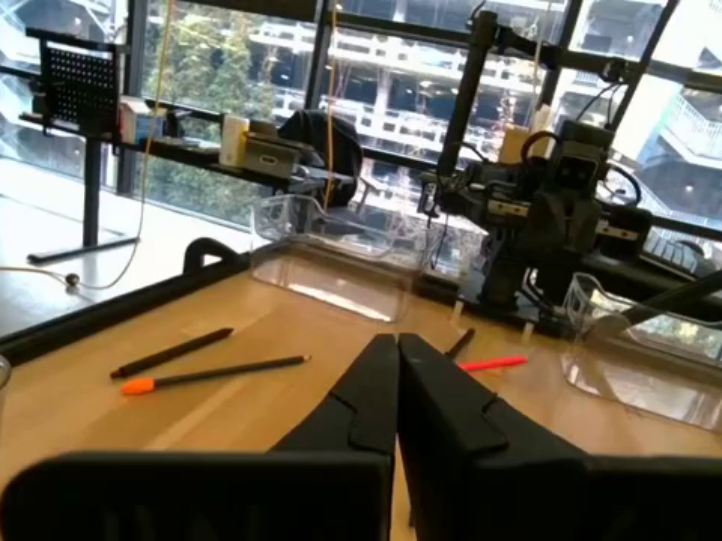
Query: How far back from the lens is pixel x=704, y=108?
[a] 1.845 metres
[b] 1.181 metres
[c] 0.756 metres
[d] 2.881 metres
Result: [d] 2.881 metres
Query: Given 0.3 metres, is pixel x=181, y=427 nearer the camera than that?
[a] No
[b] Yes
Result: [a] No
Query: Check whether the distance from the camera to pixel x=372, y=151 exceeds 5 metres.
[a] Yes
[b] No
Result: [b] No
Query: Which is nearer in depth, pixel x=167, y=385 or pixel x=221, y=268?
[a] pixel x=221, y=268
[b] pixel x=167, y=385
Result: [b] pixel x=167, y=385
Query: Determine whether pixel x=358, y=441 or pixel x=53, y=158 is closer to the camera.
[a] pixel x=358, y=441
[b] pixel x=53, y=158
Result: [a] pixel x=358, y=441
Query: Find the real distance, not the image one, between pixel x=358, y=441 and pixel x=221, y=268.
[a] 0.376 metres
[b] 0.649 metres
[c] 0.218 metres
[d] 0.126 metres
Result: [b] 0.649 metres
